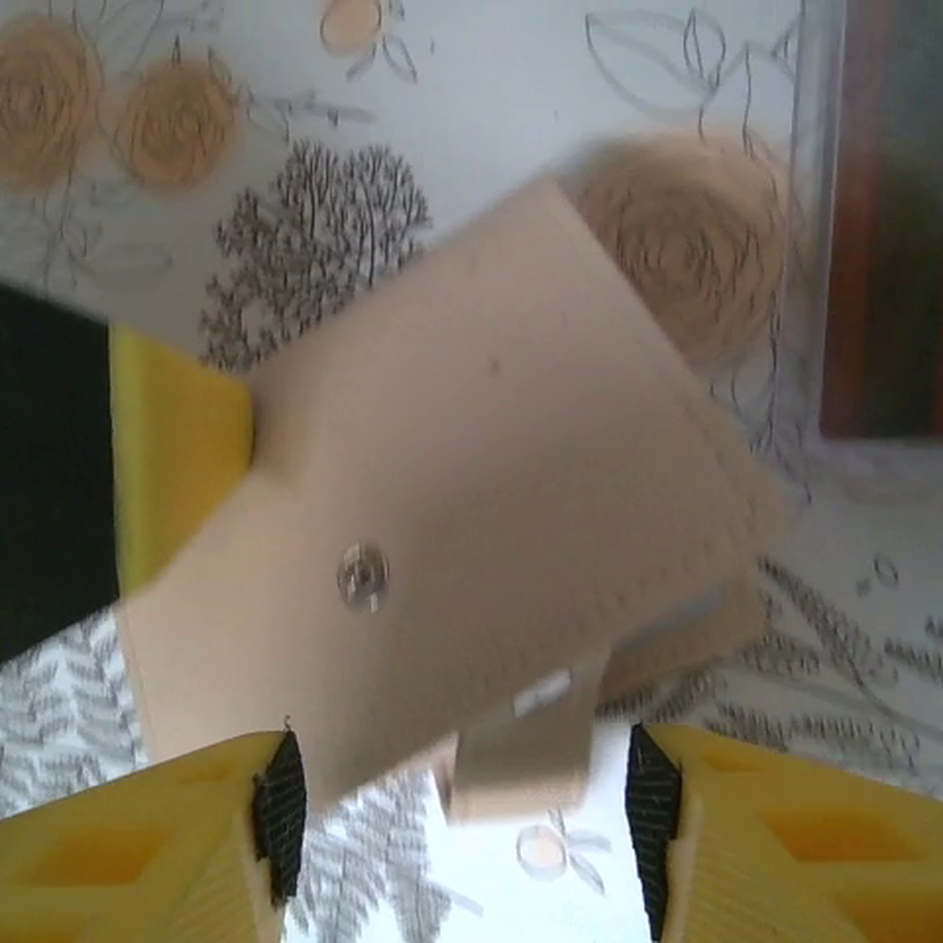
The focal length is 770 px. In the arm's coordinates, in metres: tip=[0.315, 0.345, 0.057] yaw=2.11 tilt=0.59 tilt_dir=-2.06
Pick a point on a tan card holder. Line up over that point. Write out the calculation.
Tan card holder: at (498, 480)
Spot straight below the gripper: (483, 748)
Offset right in the image: about 0.003 m
Offset up in the image: about 0.034 m
Image right, in the arm's axes = (cos(yaw), sin(yaw)) = (cos(2.11), sin(2.11)) = (-0.513, 0.858)
Image up, in the arm's axes = (-sin(yaw), cos(yaw)) = (-0.858, -0.513)
Move = offset right * image right + offset up * image up = 0.003 * (-0.513, 0.858) + 0.034 * (-0.858, -0.513) = (-0.031, -0.015) m
Target = tip + move = (0.315, 0.345) + (-0.031, -0.015) = (0.284, 0.330) m
Length of the move = sqrt((-0.031)^2 + (-0.015)^2) = 0.034 m
Already lined up (within 0.02 m)? 0.034 >= 0.02, so no
